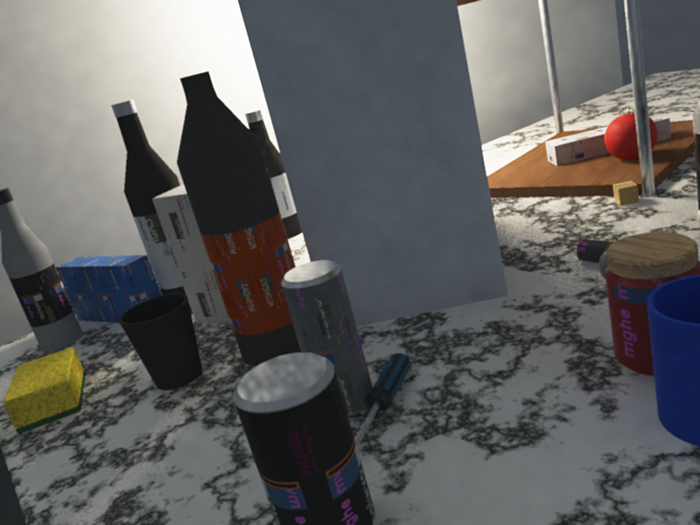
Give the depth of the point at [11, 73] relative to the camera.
The camera is separated from the point at [11, 73] by 1039 millimeters.
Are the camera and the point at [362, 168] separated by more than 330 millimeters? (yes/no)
Yes
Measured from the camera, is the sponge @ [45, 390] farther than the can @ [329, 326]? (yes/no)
Yes
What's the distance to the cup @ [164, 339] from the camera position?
The z-distance from the camera to the cup @ [164, 339] is 673 millimeters.
